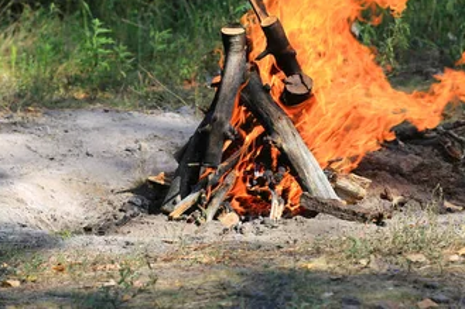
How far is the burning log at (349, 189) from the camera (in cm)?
1183.7
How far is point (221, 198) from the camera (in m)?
11.37
